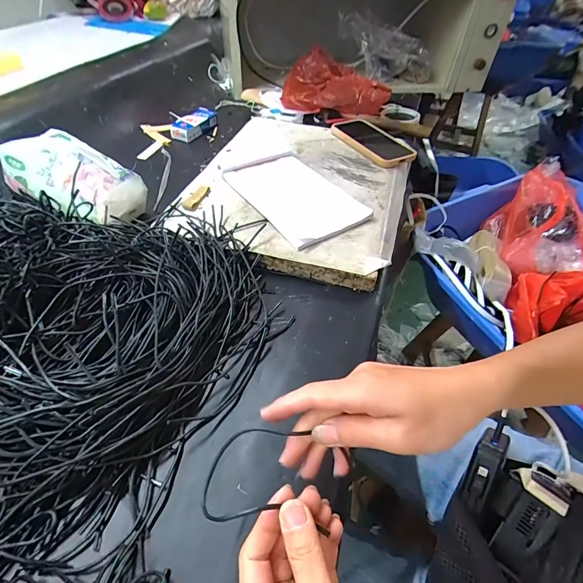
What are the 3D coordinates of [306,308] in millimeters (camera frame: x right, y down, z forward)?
(17, 20, 408)

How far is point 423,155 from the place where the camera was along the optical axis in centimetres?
76.2

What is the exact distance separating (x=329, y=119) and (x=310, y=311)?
0.493 metres

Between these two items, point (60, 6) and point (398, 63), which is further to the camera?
point (60, 6)

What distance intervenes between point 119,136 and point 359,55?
0.645 metres

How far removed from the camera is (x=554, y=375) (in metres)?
0.258

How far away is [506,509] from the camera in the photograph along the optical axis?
0.331 metres

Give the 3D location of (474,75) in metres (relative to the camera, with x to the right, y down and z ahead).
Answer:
(0.477, -0.561, 0.924)

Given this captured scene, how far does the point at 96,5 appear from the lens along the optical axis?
1.090 metres

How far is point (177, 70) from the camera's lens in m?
0.851

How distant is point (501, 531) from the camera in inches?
12.39

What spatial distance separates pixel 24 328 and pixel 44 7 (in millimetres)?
1262

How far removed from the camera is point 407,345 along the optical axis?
3.937ft

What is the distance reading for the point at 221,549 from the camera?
10.01 inches

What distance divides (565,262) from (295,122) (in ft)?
2.015

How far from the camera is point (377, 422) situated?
22.8cm

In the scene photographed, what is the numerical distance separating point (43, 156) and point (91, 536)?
41.8 cm

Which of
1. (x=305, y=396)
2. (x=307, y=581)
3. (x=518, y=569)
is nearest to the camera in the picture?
(x=307, y=581)

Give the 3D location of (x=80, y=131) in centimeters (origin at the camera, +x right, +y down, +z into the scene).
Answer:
(-38.0, -28.9, 64.1)

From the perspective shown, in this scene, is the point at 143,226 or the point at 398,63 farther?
the point at 398,63

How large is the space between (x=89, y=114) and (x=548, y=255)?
928mm

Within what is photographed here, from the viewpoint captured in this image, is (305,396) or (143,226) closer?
(305,396)

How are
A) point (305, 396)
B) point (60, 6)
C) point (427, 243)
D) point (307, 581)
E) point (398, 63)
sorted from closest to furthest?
point (307, 581) → point (305, 396) → point (427, 243) → point (398, 63) → point (60, 6)
